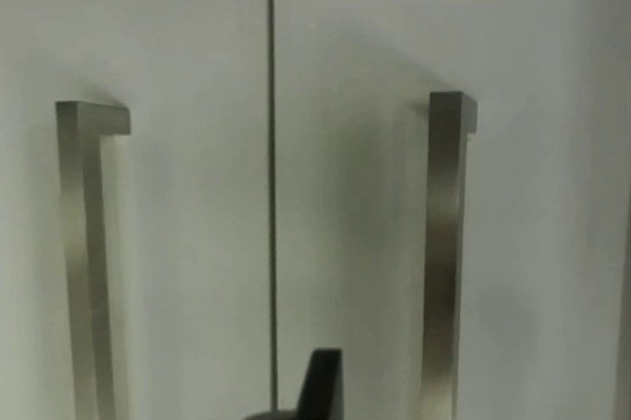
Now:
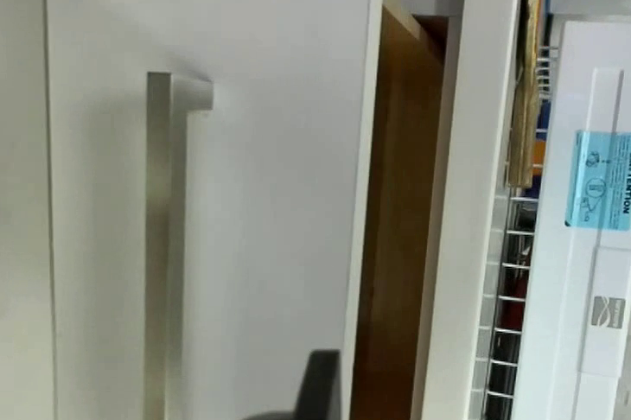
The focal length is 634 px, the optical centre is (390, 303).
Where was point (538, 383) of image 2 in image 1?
out of view
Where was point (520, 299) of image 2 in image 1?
out of view
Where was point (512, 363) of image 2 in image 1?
out of view
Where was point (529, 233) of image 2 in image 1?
out of view
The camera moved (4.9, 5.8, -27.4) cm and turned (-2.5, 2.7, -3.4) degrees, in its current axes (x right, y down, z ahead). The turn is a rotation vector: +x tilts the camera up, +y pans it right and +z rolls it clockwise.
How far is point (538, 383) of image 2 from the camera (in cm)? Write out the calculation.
Same point in image 1: out of view, so can't triangulate
Estimated depth: about 66.6 cm
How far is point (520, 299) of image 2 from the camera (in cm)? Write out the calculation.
Same point in image 1: out of view, so can't triangulate
Estimated depth: about 67.5 cm
